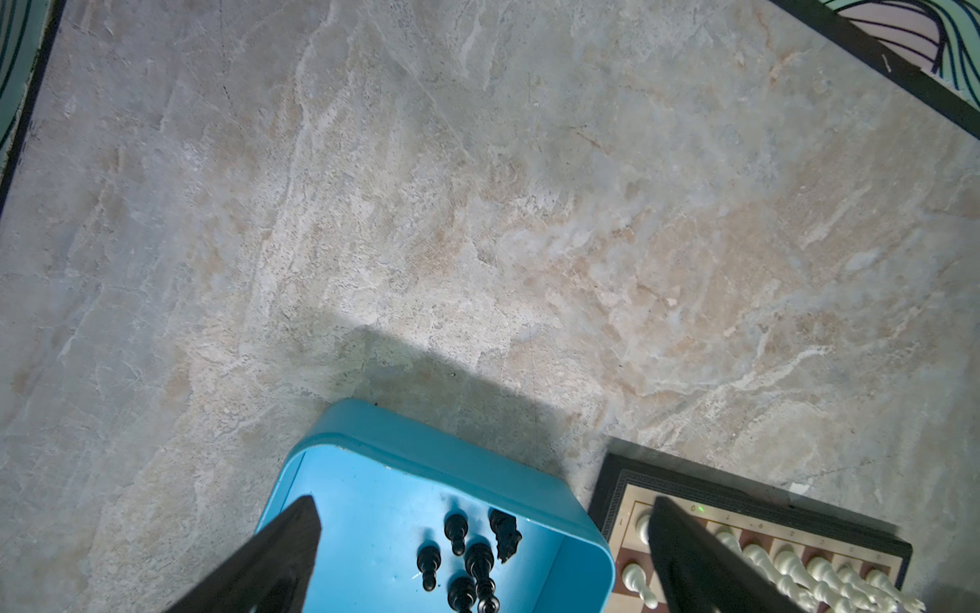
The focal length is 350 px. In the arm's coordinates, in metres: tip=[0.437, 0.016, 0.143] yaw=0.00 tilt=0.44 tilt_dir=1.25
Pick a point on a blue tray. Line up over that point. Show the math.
Blue tray: pixel (393, 518)
Where the gripper would land: (450, 387)
Error right in the image ≈ -0.038 m
Error up in the image ≈ -0.078 m
Image right, in the arm's axes = (cos(yaw), sin(yaw)) = (cos(0.00), sin(0.00)) = (1.000, 0.000)
Image up, in the arm's axes = (-sin(yaw), cos(yaw)) = (0.000, 1.000)
Move = error right * image right + error up * image up = -0.038 * (1.000, 0.000) + (-0.078) * (0.000, 1.000) = (-0.038, -0.078) m
New position = tip + move = (0.437, 0.016) + (-0.038, -0.078) = (0.399, -0.062) m
Length of the move = sqrt((-0.038)^2 + (-0.078)^2) = 0.087 m
Lined up before moving (within 0.02 m)? 0.087 >= 0.02, so no
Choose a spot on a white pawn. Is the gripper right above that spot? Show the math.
White pawn: pixel (634, 578)
Where the gripper would land: (450, 387)
Error right in the image ≈ 0.122 m
Error up in the image ≈ -0.122 m
Image right, in the arm's axes = (cos(yaw), sin(yaw)) = (cos(0.00), sin(0.00)) = (1.000, 0.000)
Image up, in the arm's axes = (-sin(yaw), cos(yaw)) = (0.000, 1.000)
Move = error right * image right + error up * image up = 0.122 * (1.000, 0.000) + (-0.122) * (0.000, 1.000) = (0.122, -0.122) m
New position = tip + move = (0.437, 0.016) + (0.122, -0.122) = (0.559, -0.106) m
Length of the move = sqrt(0.122^2 + (-0.122)^2) = 0.173 m
Lined up (within 0.02 m)? 0.173 >= 0.02, so no
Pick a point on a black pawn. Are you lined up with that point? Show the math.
Black pawn: pixel (457, 526)
Where the gripper would land: (450, 387)
Error right in the image ≈ 0.003 m
Error up in the image ≈ -0.084 m
Image right, in the arm's axes = (cos(yaw), sin(yaw)) = (cos(0.00), sin(0.00)) = (1.000, 0.000)
Image up, in the arm's axes = (-sin(yaw), cos(yaw)) = (0.000, 1.000)
Move = error right * image right + error up * image up = 0.003 * (1.000, 0.000) + (-0.084) * (0.000, 1.000) = (0.003, -0.084) m
New position = tip + move = (0.437, 0.016) + (0.003, -0.084) = (0.440, -0.068) m
Length of the move = sqrt(0.003^2 + (-0.084)^2) = 0.084 m
Lined up (within 0.02 m)? 0.084 >= 0.02, so no
